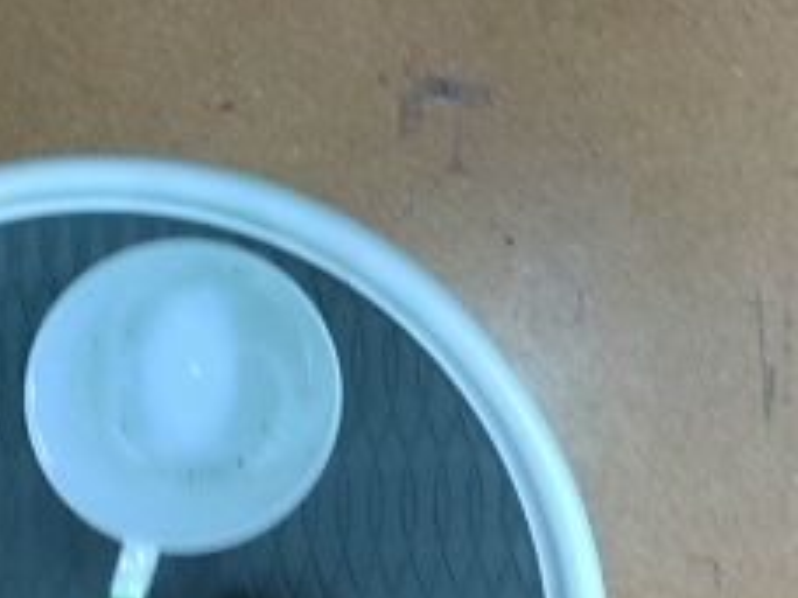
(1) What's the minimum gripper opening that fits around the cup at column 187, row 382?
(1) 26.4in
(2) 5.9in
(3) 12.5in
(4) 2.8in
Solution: (4)
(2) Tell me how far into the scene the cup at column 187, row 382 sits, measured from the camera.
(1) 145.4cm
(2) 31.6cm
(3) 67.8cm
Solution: (2)
